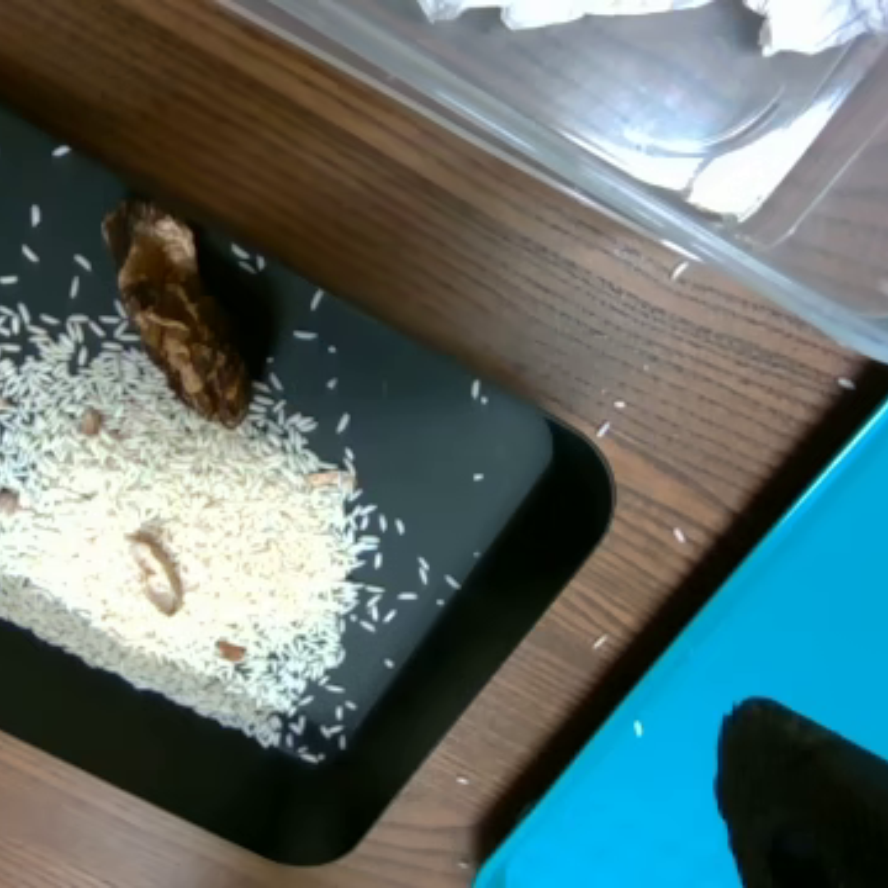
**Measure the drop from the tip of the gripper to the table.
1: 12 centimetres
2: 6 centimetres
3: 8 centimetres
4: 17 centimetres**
4

